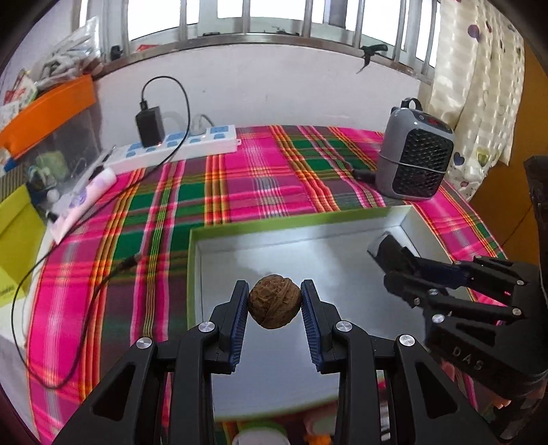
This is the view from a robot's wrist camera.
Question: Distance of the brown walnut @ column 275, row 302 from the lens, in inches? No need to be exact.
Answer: Around 4 inches.

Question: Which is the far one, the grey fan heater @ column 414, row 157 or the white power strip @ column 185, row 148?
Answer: The white power strip.

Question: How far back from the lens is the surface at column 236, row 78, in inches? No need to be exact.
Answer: Around 15 inches.

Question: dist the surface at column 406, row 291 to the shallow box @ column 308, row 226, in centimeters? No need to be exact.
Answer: Around 11 centimeters.

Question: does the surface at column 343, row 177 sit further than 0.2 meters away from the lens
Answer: Yes.

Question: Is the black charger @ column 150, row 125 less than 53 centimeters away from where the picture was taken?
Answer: Yes.

